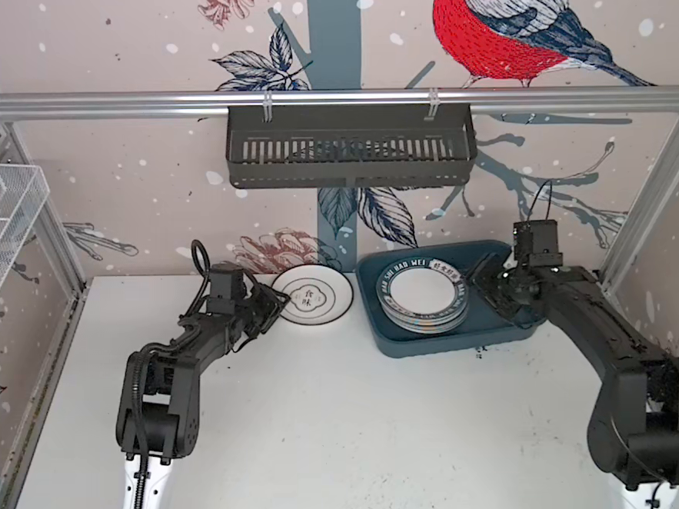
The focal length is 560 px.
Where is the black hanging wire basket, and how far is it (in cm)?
(314, 147), 107.5 cm
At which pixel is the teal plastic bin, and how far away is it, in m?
(392, 339), 1.076 m
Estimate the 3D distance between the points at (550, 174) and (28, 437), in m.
1.107
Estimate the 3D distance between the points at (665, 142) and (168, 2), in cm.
89.2
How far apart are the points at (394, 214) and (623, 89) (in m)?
0.448
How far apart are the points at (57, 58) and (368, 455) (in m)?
0.833
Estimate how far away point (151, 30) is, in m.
0.888
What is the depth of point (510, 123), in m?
1.004
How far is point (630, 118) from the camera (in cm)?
99.1
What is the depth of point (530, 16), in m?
0.873
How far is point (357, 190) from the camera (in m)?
1.119
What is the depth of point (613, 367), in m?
0.585
